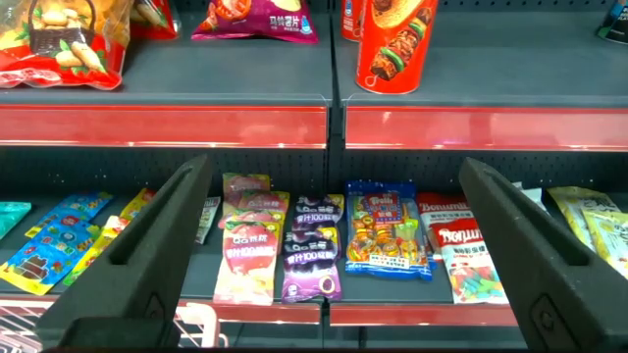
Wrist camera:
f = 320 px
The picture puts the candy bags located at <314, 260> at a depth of 24.6 inches.
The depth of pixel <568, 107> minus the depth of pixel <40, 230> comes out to -16.2 inches.
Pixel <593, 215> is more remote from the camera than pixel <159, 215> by 23.8 inches.
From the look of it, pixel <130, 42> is 16.7 inches from the camera.
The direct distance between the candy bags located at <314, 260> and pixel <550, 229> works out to 21.9 inches.
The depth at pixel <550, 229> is 3.4 inches.
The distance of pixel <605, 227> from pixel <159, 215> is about 35.1 inches.
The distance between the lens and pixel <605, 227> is 26.6 inches.
